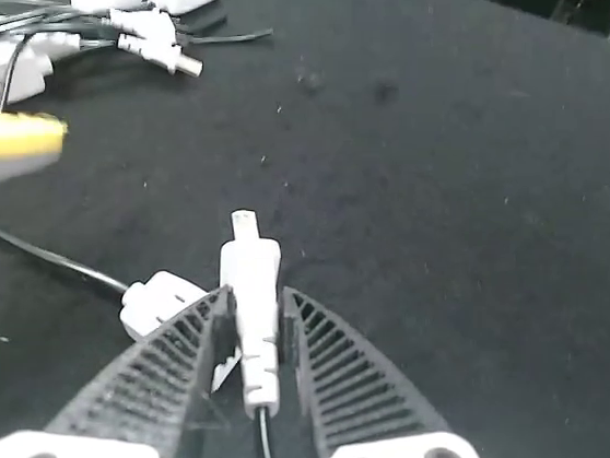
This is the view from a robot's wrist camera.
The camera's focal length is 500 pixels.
Looking through the camera, the point at <339, 354> is about 10.0 cm away.
Of the point at <2, 47> and the point at <1, 450>, the one farther from the camera is the point at <2, 47>.
The direct distance between the point at <339, 354> and the point at <2, 47> works out to 28.8 cm.
Seen from the camera, the point at <536, 173> lies at a depth of 27.7 cm.
